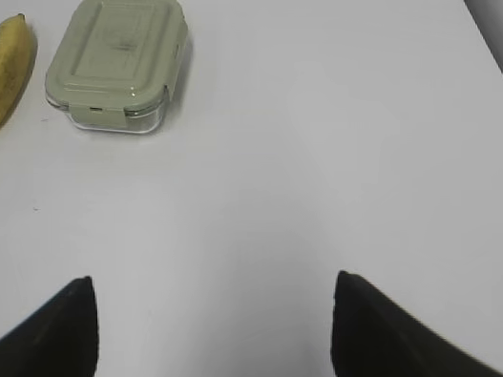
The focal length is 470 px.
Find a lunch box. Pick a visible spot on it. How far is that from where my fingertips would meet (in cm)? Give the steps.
Where the fingertips would meet: at (214, 309), depth ≈ 12.1 cm
Lunch box: at (117, 62), depth ≈ 39.1 cm
Ahead = object depth - fingertip depth = 39.1 - 12.1 = 27.0 cm
Right of the fingertips ≈ -8.3 cm
Down from the fingertips ≈ -14.9 cm
Straight-line distance = √(ahead² + right² + down²) = √(27.0² + (-8.3)² + (-14.9)²) = 31.9 cm
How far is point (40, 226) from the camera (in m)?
0.380
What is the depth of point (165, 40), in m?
0.406
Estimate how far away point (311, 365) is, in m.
0.318
